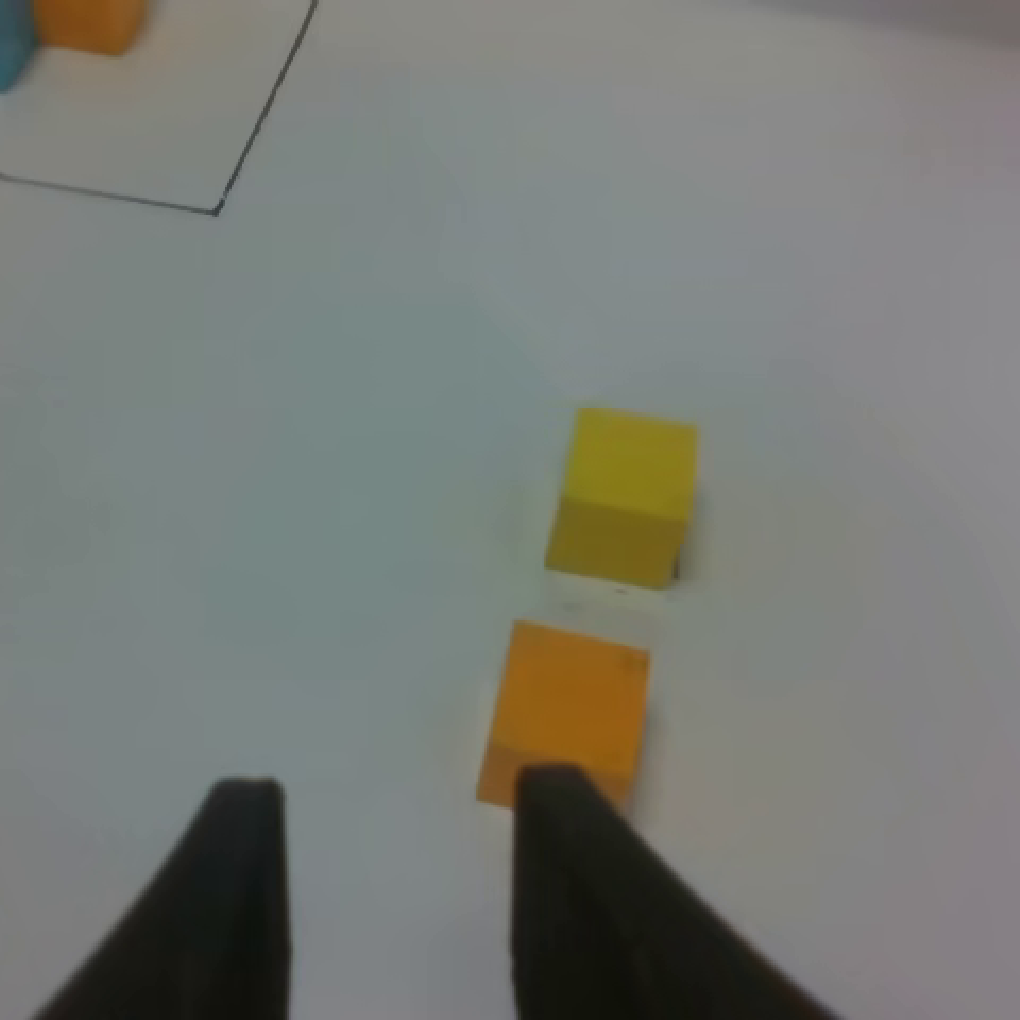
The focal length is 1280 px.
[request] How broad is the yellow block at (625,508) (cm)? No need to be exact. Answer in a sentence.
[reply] Side to side, the width of the yellow block at (625,508) is about 4cm.
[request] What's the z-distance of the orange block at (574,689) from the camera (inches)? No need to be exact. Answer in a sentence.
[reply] Along the camera's viewing axis, the orange block at (574,689) is 14in out.
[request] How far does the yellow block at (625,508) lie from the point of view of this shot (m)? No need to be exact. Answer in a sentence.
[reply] From the viewpoint of this photo, the yellow block at (625,508) is 0.40m away.
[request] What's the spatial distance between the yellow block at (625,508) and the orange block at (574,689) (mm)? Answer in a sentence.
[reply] The vector from the yellow block at (625,508) to the orange block at (574,689) has a length of 69mm.
